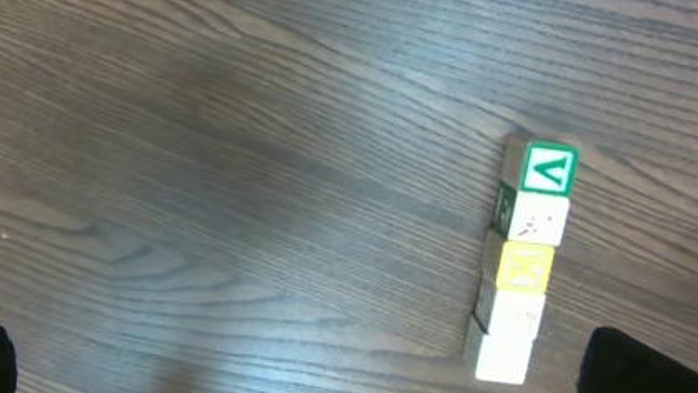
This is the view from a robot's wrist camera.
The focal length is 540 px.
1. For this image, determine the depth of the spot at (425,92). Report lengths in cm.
It's about 33.4 centimeters away.
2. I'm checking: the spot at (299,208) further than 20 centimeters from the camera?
Yes
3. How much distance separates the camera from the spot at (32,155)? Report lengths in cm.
It's about 32.4 centimeters away.
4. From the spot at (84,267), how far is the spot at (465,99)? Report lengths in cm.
Estimated: 26.8 centimeters.
